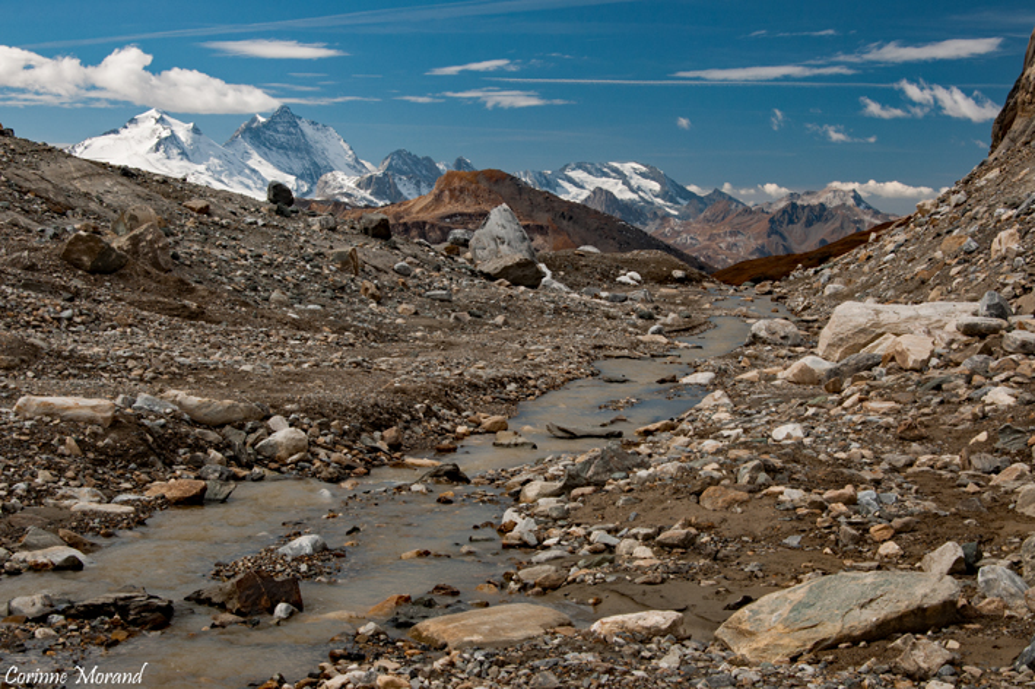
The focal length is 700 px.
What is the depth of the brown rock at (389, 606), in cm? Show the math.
Opposite edges: (373, 616), (409, 594)
Actual size: about 34.8 cm
Size in the image = sqrt((409 - 373)^2 + (616 - 594)^2) = 42 px
Distance from the camera = focal length * actual size / size in the image = 700 * 34.8 / 42 = 580.0 cm
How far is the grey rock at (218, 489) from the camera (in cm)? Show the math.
Opposite edges: (206, 486), (236, 486)
Actual size: about 36.6 cm
Size in the image = 236 - 206 = 30 px
Distance from the camera = focal length * actual size / size in the image = 700 * 36.6 / 30 = 854.0 cm
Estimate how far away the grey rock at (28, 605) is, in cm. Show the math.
Opposite edges: (7, 610), (53, 604)
Actual size: about 34.7 cm
Size in the image = sqrt((53 - 7)^2 + (610 - 604)^2) = 46 px
Distance from the camera = focal length * actual size / size in the image = 700 * 34.7 / 46 = 528.0 cm
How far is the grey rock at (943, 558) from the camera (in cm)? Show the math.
Opposite edges: (920, 563), (965, 563)
Actual size: about 35.0 cm
Size in the image = 965 - 920 = 45 px
Distance from the camera = focal length * actual size / size in the image = 700 * 35.0 / 45 = 544.4 cm
